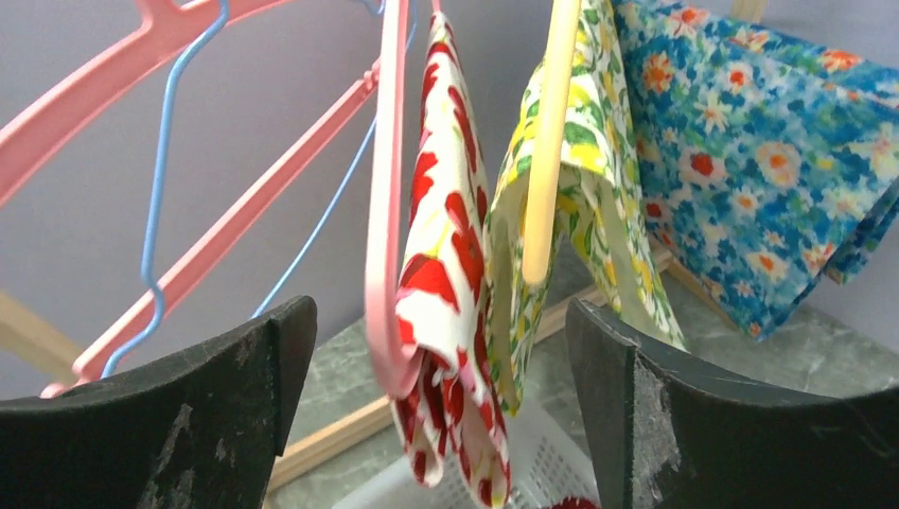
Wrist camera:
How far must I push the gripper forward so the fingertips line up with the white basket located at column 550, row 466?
42 millimetres.
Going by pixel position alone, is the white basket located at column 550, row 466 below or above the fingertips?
Below.
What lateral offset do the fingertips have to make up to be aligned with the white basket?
Right: 93 millimetres.
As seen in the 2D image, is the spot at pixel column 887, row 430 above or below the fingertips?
Below.
